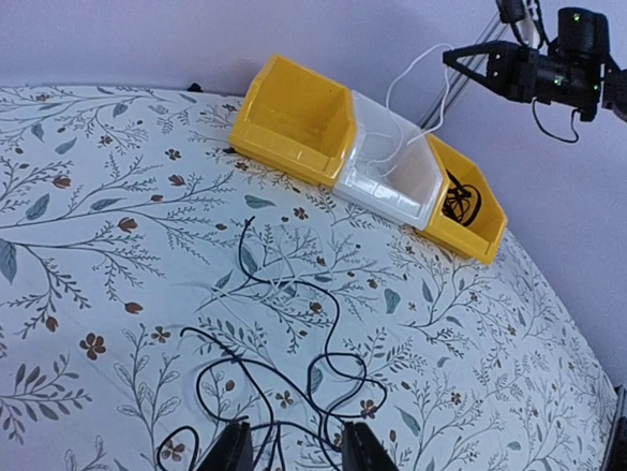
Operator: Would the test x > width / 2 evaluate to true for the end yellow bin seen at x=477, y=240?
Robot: yes
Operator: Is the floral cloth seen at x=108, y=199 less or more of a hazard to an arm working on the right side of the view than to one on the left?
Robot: less
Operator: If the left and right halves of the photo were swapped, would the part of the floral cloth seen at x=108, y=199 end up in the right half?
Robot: yes
